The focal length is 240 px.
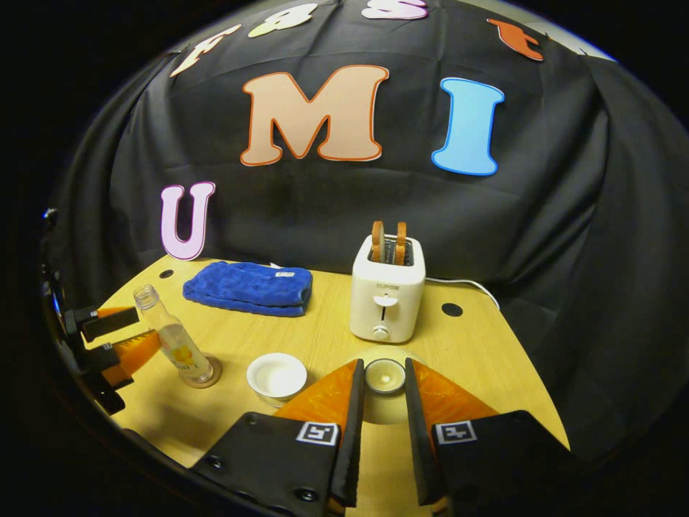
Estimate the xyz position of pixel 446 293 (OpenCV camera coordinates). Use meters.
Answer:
(0.265, 0.105, 0.559)

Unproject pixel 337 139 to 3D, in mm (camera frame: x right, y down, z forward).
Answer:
(-29, -323, 490)

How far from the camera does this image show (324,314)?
49.5 centimetres

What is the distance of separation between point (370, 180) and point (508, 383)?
1.893ft

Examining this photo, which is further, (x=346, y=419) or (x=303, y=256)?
(x=303, y=256)

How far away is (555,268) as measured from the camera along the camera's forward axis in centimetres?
45.8

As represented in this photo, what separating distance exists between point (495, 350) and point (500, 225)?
34.1cm

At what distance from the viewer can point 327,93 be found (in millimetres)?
419

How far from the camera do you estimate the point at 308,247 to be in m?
0.651

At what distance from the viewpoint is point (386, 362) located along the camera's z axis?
13.2 cm

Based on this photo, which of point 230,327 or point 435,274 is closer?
point 230,327

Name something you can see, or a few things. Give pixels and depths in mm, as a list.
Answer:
- cream teacup lid (385, 376): 127 mm

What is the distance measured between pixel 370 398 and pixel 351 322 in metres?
0.304

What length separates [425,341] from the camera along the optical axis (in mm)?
406

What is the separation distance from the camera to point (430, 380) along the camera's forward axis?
10.5 cm

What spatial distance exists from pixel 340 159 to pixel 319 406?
55.5 cm

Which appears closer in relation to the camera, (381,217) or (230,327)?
(230,327)

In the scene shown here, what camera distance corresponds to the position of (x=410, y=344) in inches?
15.88
